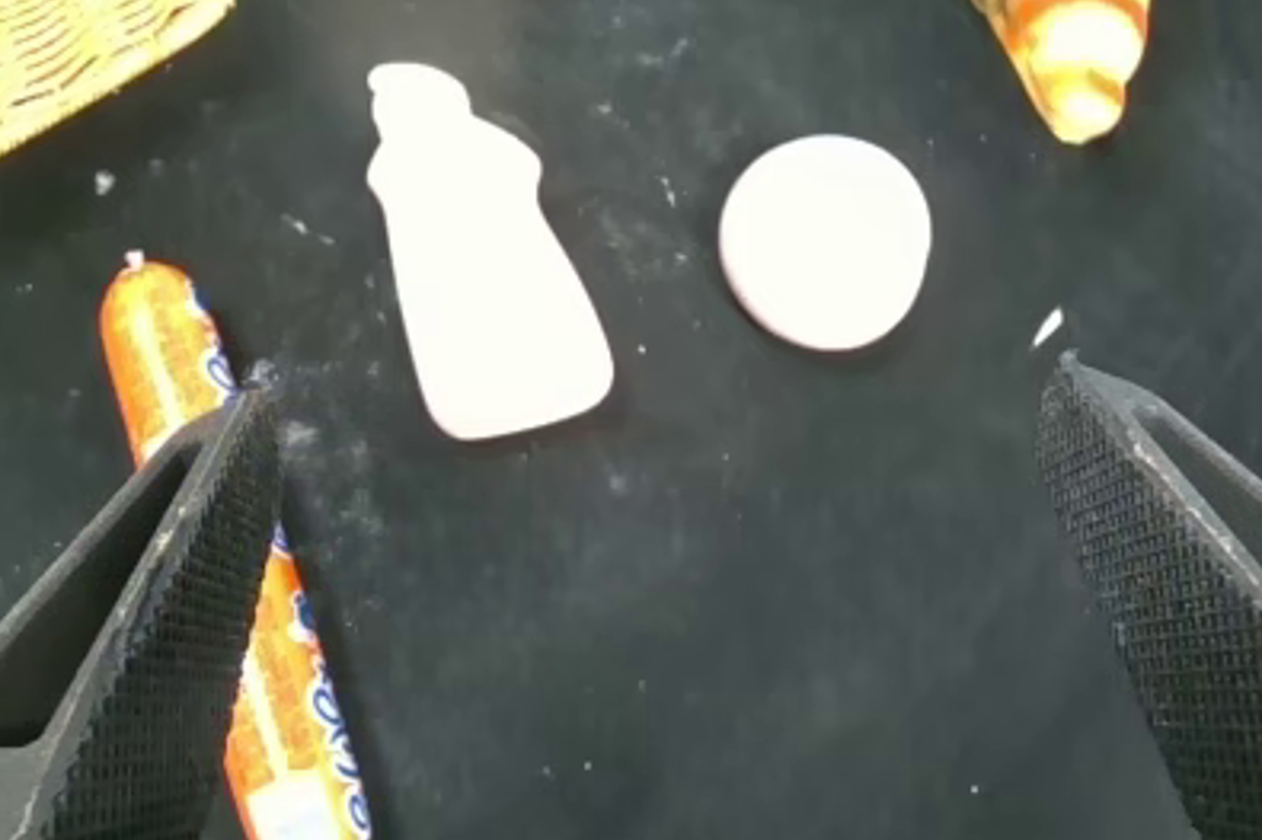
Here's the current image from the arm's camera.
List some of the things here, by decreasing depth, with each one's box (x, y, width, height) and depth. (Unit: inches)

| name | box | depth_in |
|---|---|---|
| white rounded object | [719, 134, 214, 217] | 12.7 |
| white bottle cutout | [367, 64, 246, 377] | 11.3 |

